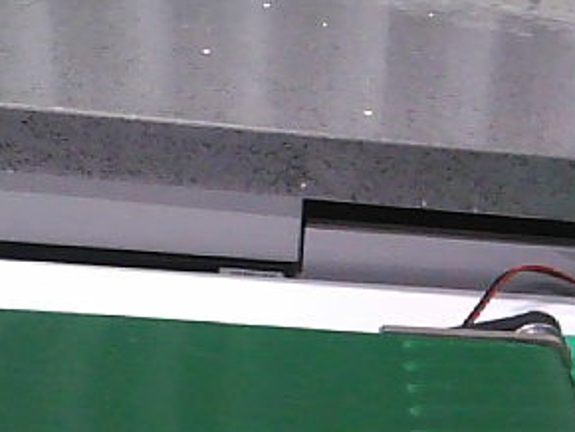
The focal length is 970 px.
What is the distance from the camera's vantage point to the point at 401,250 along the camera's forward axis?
57.4 centimetres

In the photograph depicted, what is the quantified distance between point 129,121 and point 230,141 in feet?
0.175

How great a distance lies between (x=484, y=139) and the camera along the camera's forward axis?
0.541m

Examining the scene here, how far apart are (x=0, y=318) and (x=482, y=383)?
0.184 metres

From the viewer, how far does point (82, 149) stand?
54.5cm

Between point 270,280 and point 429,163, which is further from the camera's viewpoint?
point 270,280

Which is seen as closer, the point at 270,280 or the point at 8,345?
the point at 8,345

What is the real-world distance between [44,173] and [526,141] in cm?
26.4

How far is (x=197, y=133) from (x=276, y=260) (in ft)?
0.312

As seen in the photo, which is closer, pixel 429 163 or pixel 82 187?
pixel 429 163

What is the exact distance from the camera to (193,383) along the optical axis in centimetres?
34.9

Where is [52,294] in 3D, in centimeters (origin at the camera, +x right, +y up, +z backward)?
(-12.7, -4.3, -55.1)

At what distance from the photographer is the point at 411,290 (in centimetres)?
56.8

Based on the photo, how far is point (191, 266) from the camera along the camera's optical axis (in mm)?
590

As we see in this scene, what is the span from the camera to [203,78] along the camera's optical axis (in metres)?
0.617

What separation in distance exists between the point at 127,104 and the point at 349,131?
122 mm

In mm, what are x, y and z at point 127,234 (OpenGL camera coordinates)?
(-92, -12, -585)

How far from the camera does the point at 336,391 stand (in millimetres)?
348

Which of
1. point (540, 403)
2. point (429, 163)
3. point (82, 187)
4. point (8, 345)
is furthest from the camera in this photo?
point (82, 187)

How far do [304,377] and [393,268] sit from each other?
9.13 inches

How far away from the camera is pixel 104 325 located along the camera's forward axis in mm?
384

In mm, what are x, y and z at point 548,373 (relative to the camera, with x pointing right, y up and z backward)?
(100, -60, -363)

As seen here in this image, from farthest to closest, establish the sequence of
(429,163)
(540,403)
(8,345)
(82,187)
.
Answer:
(82,187)
(429,163)
(8,345)
(540,403)
